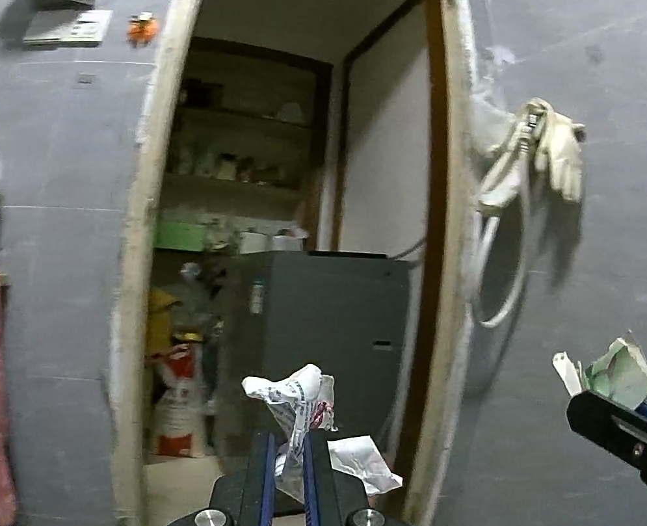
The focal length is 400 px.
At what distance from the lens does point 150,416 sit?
56.49 inches

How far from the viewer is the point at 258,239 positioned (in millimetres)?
1995

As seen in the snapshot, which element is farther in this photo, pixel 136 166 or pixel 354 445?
pixel 136 166

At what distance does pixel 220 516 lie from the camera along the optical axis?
6.9 cm

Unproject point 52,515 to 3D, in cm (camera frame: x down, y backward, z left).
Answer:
(46.5, -51.9, 52.0)

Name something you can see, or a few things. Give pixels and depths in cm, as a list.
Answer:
- open doorway (295, 266): 113.5 cm
- grey cabinet (328, 331): 117.6 cm
- crumpled white wrapper (302, 406): 13.3 cm

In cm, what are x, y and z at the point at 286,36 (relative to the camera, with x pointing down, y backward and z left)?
(-128.7, -198.3, 17.0)

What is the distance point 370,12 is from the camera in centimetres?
174.5

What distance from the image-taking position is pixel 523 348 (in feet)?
2.786

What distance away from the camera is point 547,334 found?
790 mm

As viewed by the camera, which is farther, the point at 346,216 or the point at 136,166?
the point at 346,216

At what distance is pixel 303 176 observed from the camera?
6.998 ft

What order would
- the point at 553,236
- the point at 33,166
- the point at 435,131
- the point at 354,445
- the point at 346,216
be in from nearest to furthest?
the point at 354,445 < the point at 33,166 < the point at 553,236 < the point at 435,131 < the point at 346,216

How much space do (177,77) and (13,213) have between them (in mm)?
410

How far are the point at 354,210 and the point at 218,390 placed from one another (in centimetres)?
100.8

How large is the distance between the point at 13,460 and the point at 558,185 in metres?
1.178

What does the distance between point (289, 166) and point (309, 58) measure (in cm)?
70.8

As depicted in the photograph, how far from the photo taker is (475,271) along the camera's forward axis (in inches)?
31.29
